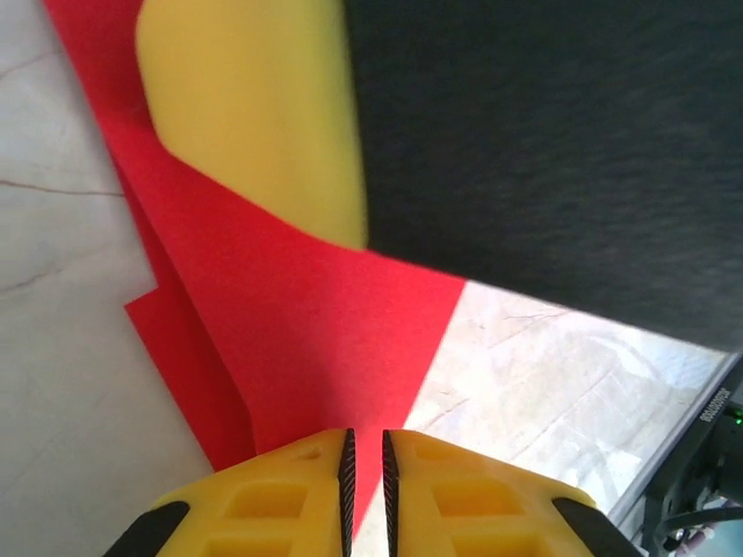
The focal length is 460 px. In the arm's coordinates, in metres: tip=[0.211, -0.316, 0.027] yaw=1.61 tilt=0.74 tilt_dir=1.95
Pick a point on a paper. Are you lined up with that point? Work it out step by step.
Paper: pixel (314, 326)
Going straight down, the gripper lands at: (338, 431)
Error right in the picture ≈ -0.005 m
Error up in the picture ≈ 0.025 m
Picture right, in the arm's axes = (cos(yaw), sin(yaw)) = (cos(1.61), sin(1.61)) = (-0.039, 0.999)
Picture up, in the arm's axes = (-sin(yaw), cos(yaw)) = (-0.999, -0.039)
Move = error right × picture right + error up × picture up = -0.005 × (-0.039, 0.999) + 0.025 × (-0.999, -0.039) = (-0.025, -0.006) m
Target = tip + move = (0.211, -0.316) + (-0.025, -0.006) = (0.186, -0.322) m
Distance to move = √((-0.025)² + (-0.006)²) = 0.026 m
Lined up (within 0.02 m)? 0.026 ≥ 0.02, so no
